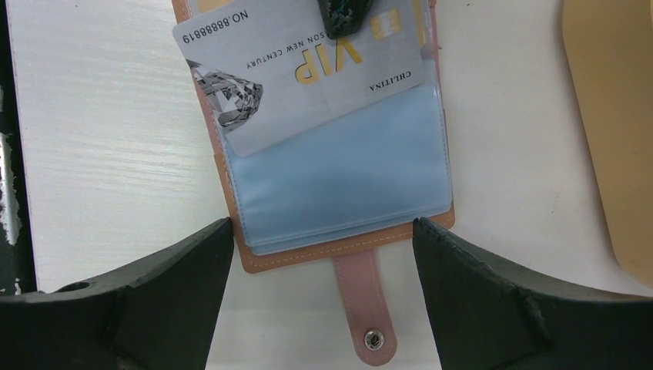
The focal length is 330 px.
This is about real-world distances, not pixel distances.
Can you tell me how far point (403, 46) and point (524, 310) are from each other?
10.5 centimetres

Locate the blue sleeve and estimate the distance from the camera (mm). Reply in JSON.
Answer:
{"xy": [346, 177], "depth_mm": 146}

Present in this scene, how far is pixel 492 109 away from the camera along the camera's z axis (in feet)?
0.51

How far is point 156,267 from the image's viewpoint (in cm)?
8.8

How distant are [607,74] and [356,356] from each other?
17.2 cm

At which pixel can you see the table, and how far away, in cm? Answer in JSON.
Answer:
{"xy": [100, 154], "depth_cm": 13.9}

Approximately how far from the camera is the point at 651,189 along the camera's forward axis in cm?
13.8

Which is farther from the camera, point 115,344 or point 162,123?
point 162,123

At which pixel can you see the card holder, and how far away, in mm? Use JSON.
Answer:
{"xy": [339, 200], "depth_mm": 148}

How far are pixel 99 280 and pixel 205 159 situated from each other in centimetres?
7.3

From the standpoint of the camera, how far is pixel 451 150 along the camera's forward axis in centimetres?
15.7

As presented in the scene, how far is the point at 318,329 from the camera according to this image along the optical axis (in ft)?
0.56

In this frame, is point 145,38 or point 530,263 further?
point 530,263

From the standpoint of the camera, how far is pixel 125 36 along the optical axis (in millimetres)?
130

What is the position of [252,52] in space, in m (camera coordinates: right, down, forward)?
(-0.027, -0.050, 0.124)

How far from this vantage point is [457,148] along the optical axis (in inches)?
6.19

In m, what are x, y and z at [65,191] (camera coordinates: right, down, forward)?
(-0.110, 0.002, 0.140)

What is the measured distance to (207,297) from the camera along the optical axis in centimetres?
11.6

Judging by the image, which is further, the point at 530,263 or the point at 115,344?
the point at 530,263

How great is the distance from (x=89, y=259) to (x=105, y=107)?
0.223 feet
